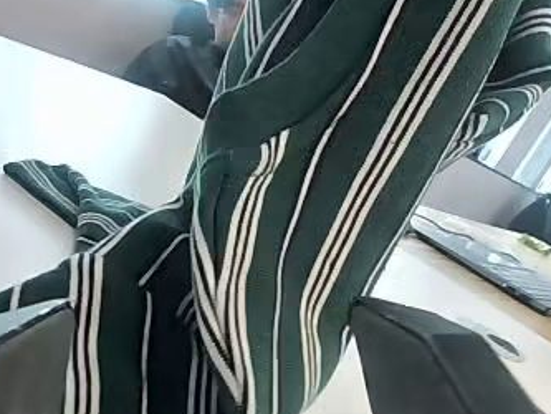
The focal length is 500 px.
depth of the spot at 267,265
13.0 cm
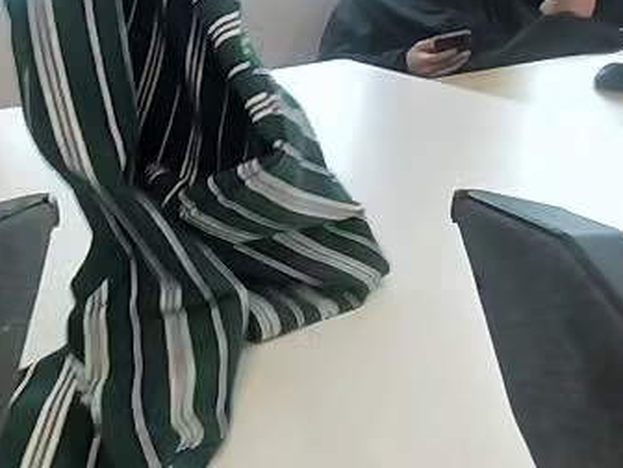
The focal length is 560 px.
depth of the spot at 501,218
9.0 cm
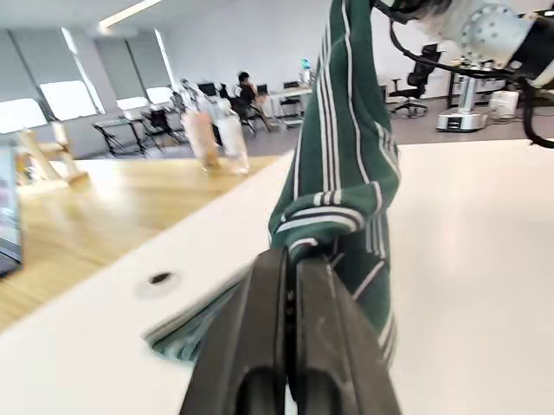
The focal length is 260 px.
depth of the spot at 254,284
7.3 cm
